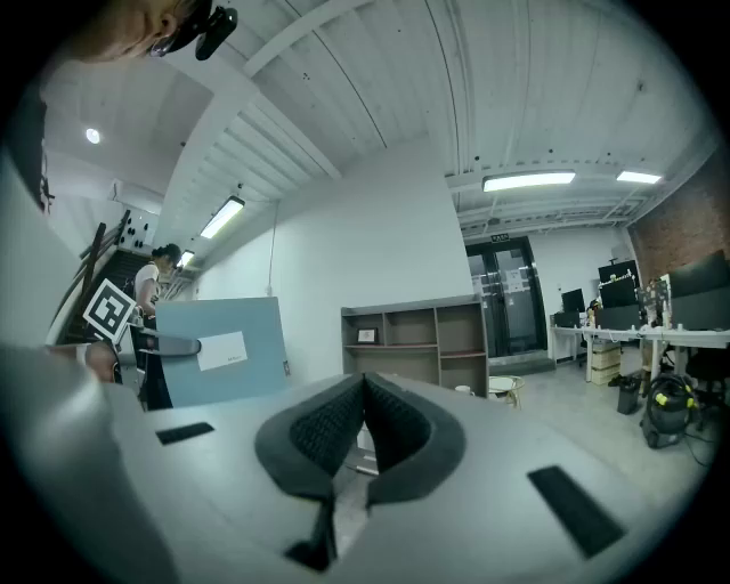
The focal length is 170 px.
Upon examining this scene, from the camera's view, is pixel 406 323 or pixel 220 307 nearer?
pixel 220 307

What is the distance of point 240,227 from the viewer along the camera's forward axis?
2369 millimetres

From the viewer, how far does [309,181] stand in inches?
69.90

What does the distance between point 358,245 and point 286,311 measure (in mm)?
944

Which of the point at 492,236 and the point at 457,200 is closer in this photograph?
the point at 457,200

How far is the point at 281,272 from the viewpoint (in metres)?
1.706

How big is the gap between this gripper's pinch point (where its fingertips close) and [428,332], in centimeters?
101.1

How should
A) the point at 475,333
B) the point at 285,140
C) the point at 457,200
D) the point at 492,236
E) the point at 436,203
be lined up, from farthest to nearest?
the point at 492,236, the point at 457,200, the point at 285,140, the point at 436,203, the point at 475,333

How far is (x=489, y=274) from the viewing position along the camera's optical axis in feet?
10.408

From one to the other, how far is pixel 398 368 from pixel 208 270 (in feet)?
13.497

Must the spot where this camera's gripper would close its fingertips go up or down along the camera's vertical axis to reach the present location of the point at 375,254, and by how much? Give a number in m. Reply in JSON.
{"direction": "up", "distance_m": 0.310}

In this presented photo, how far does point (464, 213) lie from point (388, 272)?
6.751 ft

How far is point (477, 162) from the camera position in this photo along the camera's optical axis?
1.503m

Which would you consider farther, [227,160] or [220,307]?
[227,160]

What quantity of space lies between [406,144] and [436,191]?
0.661 meters

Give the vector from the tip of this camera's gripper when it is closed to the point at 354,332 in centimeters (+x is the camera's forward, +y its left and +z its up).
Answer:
(111.8, 7.2, -26.1)

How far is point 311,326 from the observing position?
142.0 centimetres

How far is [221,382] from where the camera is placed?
242mm

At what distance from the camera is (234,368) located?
0.868ft

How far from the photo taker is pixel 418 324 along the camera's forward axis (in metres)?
1.044

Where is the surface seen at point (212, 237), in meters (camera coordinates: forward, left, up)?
(2.452, 2.768, 0.938)

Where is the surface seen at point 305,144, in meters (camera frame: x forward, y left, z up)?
(1.134, 0.497, 1.205)

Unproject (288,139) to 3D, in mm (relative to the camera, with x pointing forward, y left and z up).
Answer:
(1227, 721, 1403)

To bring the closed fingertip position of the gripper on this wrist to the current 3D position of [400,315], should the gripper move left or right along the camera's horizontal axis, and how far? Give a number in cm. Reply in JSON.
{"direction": "right", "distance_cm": 24.1}

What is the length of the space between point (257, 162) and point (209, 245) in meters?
2.366

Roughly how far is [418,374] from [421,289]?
0.545 meters

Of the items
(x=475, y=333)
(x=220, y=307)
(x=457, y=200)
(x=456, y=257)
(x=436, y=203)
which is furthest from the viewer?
(x=457, y=200)
